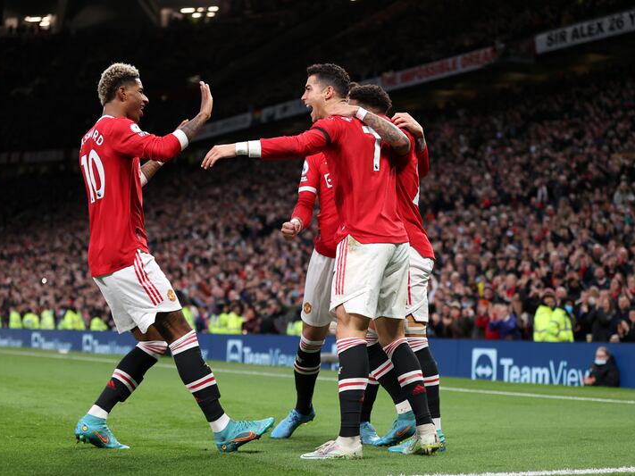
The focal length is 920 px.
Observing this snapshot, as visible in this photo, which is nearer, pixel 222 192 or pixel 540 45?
pixel 540 45

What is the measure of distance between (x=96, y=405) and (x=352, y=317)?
1.95m

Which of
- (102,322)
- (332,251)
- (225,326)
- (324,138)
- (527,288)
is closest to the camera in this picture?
(324,138)

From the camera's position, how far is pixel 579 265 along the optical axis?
17.2 meters

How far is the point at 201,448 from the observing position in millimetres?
6346

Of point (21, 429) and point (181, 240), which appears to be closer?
point (21, 429)

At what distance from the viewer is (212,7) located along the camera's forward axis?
49279 millimetres

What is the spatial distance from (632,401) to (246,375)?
7146 millimetres

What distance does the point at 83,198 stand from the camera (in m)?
44.2

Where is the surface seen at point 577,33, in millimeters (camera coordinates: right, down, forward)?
(6774, -5332, 24100)

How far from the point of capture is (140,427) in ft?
25.7

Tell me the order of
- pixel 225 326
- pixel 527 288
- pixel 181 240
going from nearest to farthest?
1. pixel 527 288
2. pixel 225 326
3. pixel 181 240

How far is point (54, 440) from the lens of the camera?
22.2 ft

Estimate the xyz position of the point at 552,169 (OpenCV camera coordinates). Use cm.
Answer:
(576, -169, 2267)

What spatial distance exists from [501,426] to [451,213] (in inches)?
618

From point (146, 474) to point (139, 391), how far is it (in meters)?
6.79

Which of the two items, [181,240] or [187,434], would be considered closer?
[187,434]

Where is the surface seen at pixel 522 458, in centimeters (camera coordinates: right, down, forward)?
(129, 138, 579)

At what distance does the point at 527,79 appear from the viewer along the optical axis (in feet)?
97.9

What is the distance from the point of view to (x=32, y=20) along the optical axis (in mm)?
52743

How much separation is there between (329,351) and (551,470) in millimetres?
14508

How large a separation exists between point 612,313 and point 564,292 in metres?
0.94

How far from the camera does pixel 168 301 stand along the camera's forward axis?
234 inches
